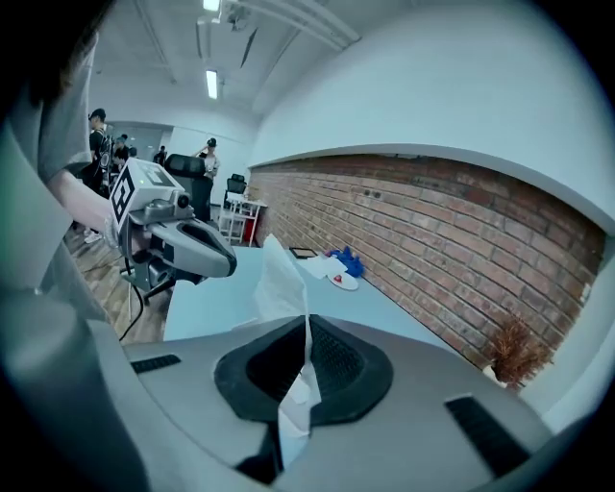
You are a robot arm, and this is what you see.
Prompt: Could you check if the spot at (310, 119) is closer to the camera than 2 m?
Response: Yes

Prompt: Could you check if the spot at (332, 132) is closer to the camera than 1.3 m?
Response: Yes

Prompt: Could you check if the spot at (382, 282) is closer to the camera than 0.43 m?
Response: No

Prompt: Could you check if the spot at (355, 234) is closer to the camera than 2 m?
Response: Yes

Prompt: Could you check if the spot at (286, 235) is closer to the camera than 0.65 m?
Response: No

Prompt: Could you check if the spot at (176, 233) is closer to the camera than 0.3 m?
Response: Yes

